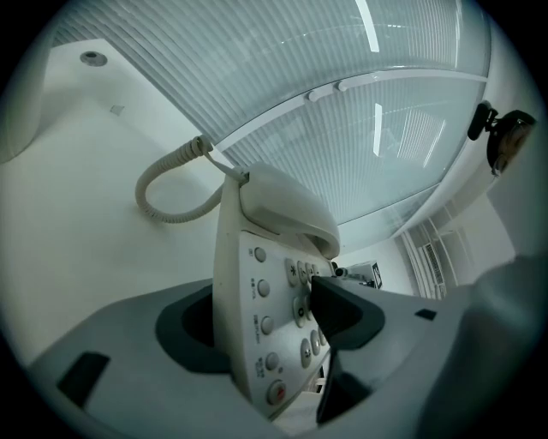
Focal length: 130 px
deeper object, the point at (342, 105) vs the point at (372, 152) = point at (372, 152)
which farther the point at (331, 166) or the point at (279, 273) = point at (331, 166)
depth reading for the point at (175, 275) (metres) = 0.155
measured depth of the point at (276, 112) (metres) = 0.305
